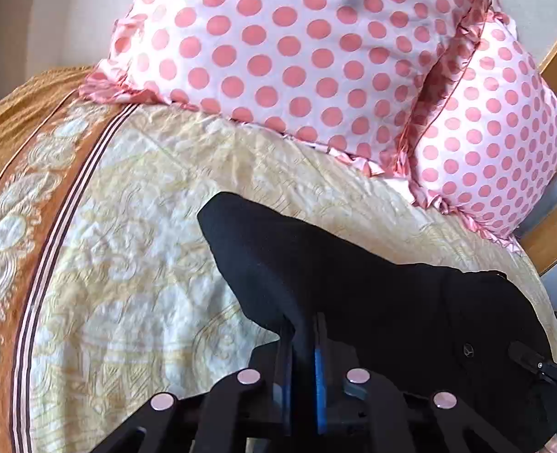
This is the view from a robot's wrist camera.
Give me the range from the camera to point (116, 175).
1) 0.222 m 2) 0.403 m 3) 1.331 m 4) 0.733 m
1) 0.222 m
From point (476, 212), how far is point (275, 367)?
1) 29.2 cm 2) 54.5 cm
2) 54.5 cm
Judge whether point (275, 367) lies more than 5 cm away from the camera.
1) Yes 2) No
1) Yes
